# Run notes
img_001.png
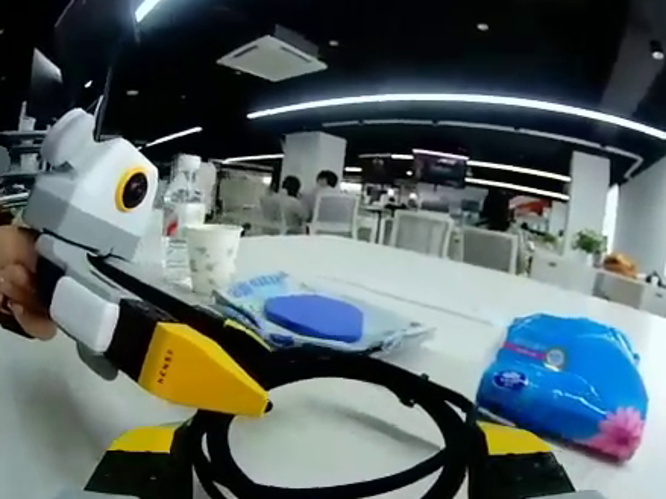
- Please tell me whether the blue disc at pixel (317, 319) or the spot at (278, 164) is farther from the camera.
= spot at (278, 164)
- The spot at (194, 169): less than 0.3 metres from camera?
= No.
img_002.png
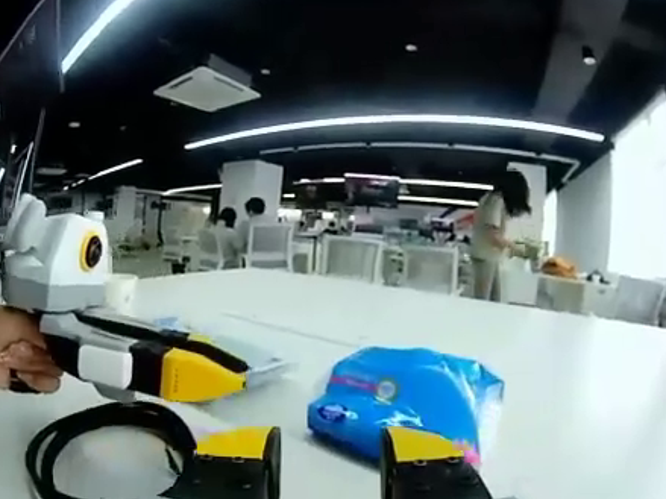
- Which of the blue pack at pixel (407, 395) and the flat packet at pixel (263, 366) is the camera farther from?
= flat packet
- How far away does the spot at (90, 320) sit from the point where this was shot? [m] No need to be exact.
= 0.2
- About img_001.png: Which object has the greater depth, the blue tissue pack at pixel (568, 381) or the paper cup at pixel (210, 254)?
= paper cup
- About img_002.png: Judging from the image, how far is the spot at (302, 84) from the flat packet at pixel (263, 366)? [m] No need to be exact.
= 4.1
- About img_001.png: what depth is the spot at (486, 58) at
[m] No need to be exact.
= 2.9
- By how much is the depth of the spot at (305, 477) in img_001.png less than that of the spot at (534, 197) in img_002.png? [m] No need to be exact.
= 4.9
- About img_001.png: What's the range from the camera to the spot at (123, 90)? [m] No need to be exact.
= 4.0
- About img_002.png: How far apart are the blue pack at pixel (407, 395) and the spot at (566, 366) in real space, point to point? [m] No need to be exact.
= 0.4
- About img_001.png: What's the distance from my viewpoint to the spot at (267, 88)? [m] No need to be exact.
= 4.6
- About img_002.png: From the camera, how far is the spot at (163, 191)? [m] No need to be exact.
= 5.3
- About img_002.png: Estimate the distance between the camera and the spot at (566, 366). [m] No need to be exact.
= 0.4
